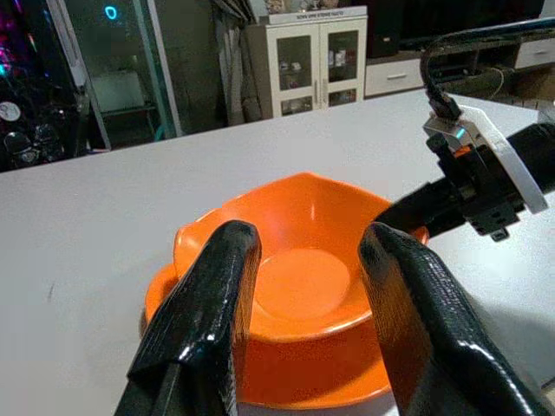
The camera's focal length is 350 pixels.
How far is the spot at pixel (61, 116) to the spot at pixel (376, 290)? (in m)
approx 1.134 metres

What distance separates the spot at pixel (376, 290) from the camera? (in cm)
Somewhere near 9.0 centimetres.

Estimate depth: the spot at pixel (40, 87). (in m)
Somewhere near 0.990 metres.

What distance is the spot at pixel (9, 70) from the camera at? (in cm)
Its depth is about 96.8 centimetres.

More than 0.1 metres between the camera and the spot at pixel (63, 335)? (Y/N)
Y

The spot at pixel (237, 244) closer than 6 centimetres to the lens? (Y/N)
N

